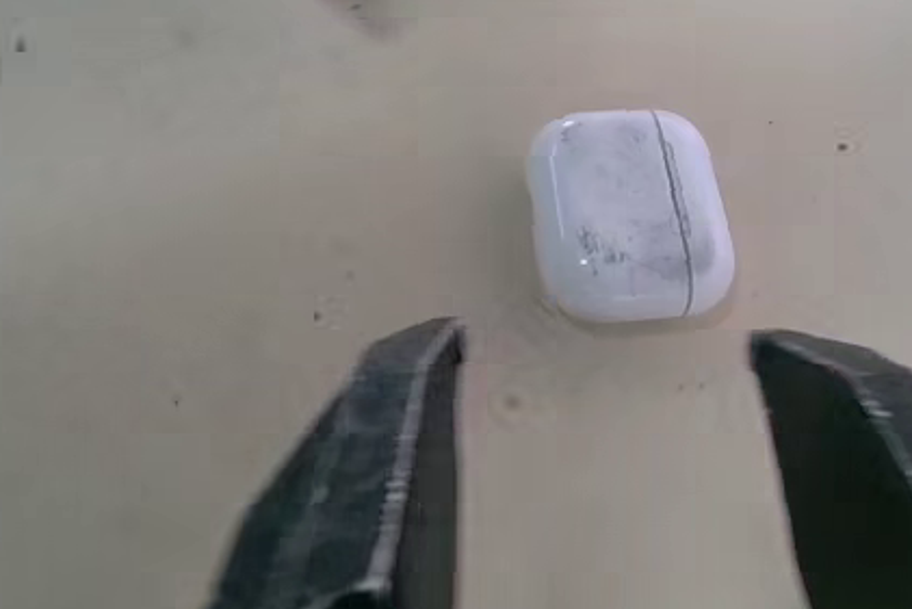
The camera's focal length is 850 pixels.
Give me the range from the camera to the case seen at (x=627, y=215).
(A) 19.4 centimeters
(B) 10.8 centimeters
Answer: A
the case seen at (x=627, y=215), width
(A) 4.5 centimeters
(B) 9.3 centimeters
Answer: A
